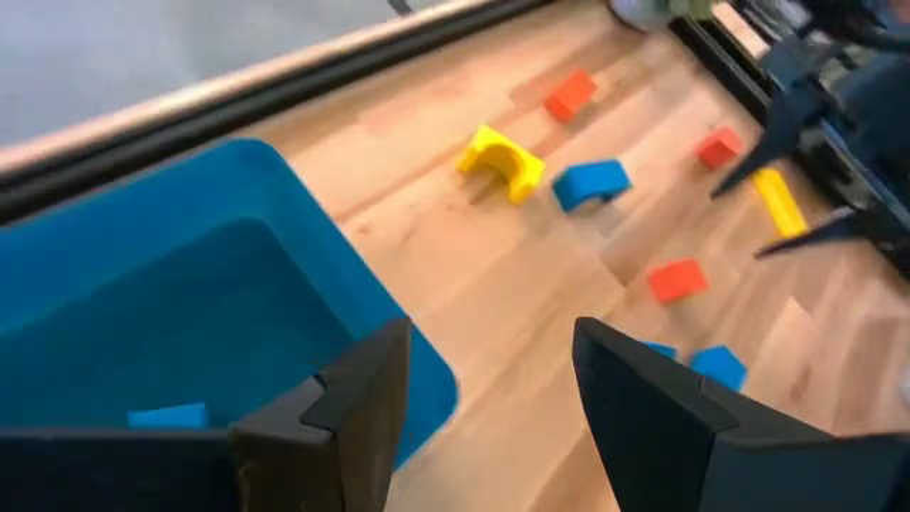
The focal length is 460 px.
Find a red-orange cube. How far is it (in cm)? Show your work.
Location: (718, 148)
Opposite edges: (702, 160), (737, 136)
Size in pixels = √((737 - 702)² + (160 - 136)²) = 42 px
Actual size ≈ 4.4 cm
Depth = focal length × actual size / size in pixels = 460 × 4.4 / 42 = 48.2 cm
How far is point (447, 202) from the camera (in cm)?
36.5
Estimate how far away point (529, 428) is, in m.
0.318
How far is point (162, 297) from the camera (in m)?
0.266
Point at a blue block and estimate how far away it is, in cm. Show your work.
Location: (589, 179)
Opposite edges: (555, 193), (625, 173)
Size in pixels = √((625 - 555)² + (193 - 173)²) = 73 px
Actual size ≈ 6.5 cm
Depth = focal length × actual size / size in pixels = 460 × 6.5 / 73 = 41.0 cm
